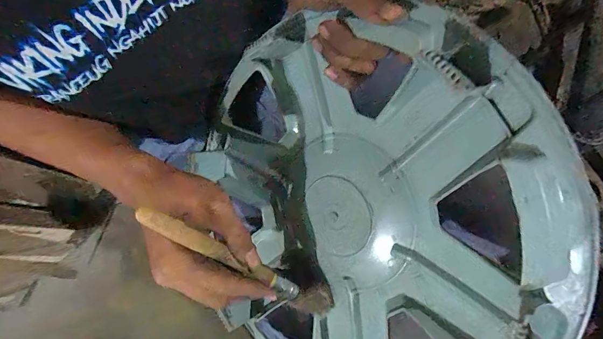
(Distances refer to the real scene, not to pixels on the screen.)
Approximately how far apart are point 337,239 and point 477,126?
153 millimetres

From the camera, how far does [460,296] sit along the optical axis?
258 millimetres

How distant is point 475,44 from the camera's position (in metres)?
0.214

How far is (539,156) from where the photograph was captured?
19.8 cm

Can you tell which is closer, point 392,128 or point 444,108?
point 444,108

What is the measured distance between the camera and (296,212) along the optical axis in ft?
1.155

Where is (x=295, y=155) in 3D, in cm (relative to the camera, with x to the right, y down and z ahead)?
(-0.6, -1.4, 34.8)

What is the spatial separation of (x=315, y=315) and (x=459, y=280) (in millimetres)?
147

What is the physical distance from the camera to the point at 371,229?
29.6cm

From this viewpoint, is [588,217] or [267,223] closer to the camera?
[588,217]

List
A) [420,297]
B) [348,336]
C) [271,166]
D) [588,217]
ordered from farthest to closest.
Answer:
[271,166], [348,336], [420,297], [588,217]

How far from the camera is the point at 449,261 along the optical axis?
0.861 ft

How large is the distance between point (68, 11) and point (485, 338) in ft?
1.183

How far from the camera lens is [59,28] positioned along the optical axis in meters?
0.234

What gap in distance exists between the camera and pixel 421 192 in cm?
27.2

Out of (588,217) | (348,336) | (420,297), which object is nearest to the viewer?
(588,217)

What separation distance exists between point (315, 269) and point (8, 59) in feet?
0.969

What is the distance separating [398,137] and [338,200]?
7.8 cm

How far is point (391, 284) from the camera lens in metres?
0.299

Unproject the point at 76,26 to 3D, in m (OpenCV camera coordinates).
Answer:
(-0.154, -0.099, 0.239)

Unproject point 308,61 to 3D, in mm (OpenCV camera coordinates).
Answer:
(6, -97, 312)

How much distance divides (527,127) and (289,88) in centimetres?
20.2

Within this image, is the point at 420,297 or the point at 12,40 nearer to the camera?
the point at 12,40
